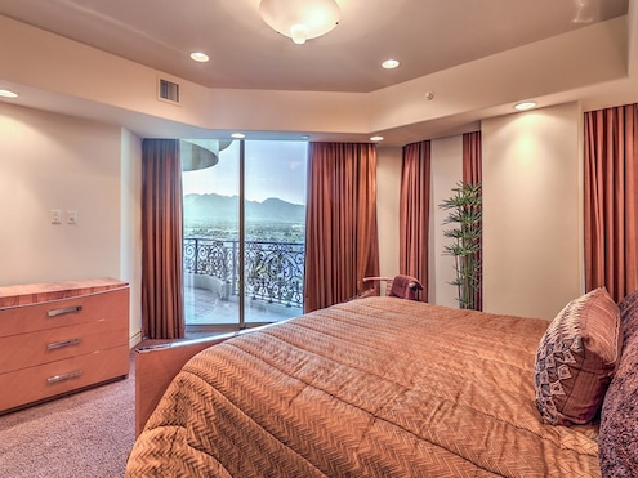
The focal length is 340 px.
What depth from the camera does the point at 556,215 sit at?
8.90 feet

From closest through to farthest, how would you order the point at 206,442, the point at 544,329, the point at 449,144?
the point at 206,442, the point at 544,329, the point at 449,144

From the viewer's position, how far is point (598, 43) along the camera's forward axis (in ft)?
7.52

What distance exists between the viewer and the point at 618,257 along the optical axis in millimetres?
2777

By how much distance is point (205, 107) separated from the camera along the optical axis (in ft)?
10.8

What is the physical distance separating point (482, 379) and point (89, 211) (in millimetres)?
3449

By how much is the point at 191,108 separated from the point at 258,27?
1.24m

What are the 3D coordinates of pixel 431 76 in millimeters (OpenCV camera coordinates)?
(1020, -1484, 3033)

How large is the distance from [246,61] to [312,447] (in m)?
2.82

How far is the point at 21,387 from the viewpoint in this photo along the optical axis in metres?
2.29

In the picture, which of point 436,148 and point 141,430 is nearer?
point 141,430

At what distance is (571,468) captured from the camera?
32.5 inches

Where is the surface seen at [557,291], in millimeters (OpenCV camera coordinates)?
(1931, 424, 2746)

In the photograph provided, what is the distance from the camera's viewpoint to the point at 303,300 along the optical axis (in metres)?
4.08

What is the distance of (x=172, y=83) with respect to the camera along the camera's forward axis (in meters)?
3.03

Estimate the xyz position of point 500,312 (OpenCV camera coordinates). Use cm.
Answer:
(163, 65, 304)

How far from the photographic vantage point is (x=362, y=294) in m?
3.75

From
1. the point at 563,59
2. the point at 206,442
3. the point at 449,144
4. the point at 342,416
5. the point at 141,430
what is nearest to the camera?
the point at 342,416

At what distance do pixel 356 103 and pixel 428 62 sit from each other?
2.83 ft

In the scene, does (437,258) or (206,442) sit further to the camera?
(437,258)

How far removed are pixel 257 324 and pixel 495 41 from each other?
3807 millimetres

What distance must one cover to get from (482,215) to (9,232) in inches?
160

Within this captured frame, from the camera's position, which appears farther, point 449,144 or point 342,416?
point 449,144
